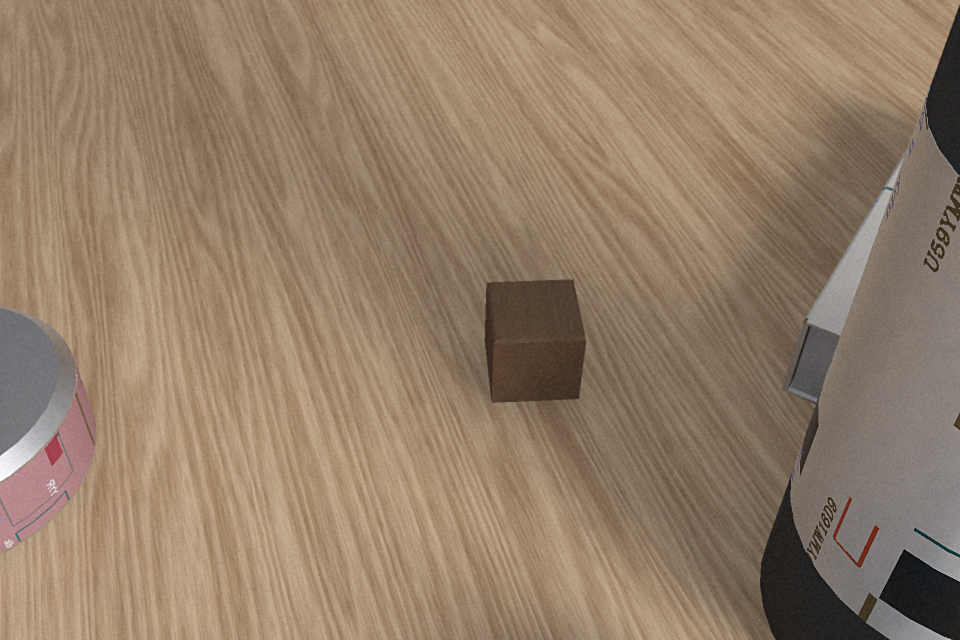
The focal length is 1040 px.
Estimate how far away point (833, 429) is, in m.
0.241
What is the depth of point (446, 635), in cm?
28.7
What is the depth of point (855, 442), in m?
0.231
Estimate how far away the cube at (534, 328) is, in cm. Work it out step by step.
Actual span ≈ 4.0 cm
Edges: (532, 281), (538, 400)
Apparent span = sqrt((538 - 532)^2 + (400 - 281)^2) = 119 px
Depth = focal length * actual span / apparent span = 1040 * 4.0 / 119 = 35.0 cm
